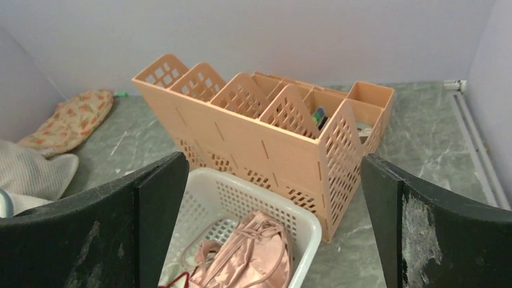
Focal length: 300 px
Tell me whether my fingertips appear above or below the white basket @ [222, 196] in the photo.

above

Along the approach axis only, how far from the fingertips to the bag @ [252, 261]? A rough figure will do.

approx. 6cm

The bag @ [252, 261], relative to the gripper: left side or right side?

left

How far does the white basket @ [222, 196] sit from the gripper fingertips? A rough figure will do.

approx. 42cm

